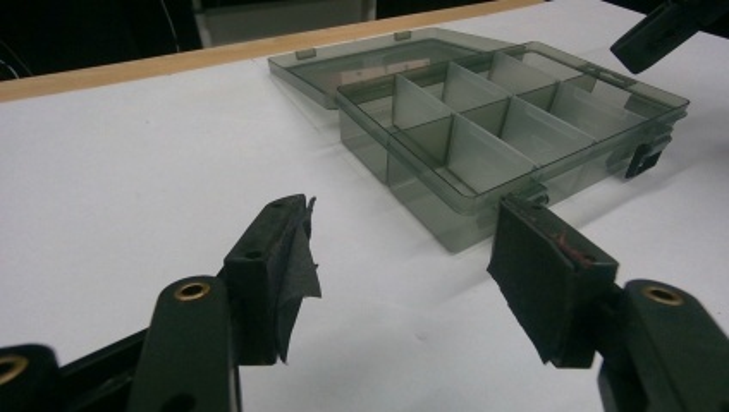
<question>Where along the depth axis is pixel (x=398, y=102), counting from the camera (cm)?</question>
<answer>Approx. 27.3cm</answer>
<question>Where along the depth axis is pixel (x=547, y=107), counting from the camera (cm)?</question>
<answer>Approx. 27.0cm</answer>
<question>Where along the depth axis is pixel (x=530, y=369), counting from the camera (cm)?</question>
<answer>Approx. 15.4cm</answer>
